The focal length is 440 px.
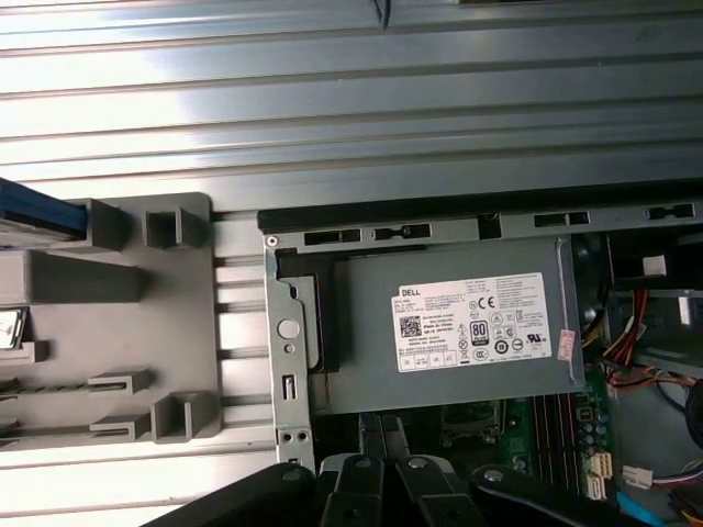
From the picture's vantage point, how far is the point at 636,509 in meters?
0.312

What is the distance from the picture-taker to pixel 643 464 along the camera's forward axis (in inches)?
14.27

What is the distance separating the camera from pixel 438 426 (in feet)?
1.126

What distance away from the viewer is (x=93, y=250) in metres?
0.352

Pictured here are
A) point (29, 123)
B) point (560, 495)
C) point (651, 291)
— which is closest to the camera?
point (560, 495)

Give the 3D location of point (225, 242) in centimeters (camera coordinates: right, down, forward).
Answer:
(-10.9, -2.4, 37.4)

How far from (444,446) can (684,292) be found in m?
0.203

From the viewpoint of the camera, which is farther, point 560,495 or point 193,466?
point 193,466

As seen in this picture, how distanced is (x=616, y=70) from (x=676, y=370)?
0.266 meters

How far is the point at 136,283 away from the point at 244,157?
140mm

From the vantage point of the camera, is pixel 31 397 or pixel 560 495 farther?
pixel 31 397

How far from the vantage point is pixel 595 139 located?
1.257 feet

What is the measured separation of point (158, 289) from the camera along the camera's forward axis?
0.366 meters

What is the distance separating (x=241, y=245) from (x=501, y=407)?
9.93 inches

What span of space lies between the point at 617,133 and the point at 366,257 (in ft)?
1.008

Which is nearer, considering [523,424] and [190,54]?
[523,424]

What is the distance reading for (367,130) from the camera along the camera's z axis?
0.381 metres

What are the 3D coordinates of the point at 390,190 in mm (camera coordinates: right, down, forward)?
(34, -69, 378)

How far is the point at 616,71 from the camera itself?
0.387 metres

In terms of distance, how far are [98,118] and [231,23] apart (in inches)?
5.68

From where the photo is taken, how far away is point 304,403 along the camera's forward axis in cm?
19.9

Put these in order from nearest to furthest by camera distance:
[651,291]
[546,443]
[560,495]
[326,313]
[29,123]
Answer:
[560,495] < [326,313] < [651,291] < [546,443] < [29,123]

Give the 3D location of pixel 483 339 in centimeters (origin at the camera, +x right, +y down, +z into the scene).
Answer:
(6.6, 3.5, 21.6)
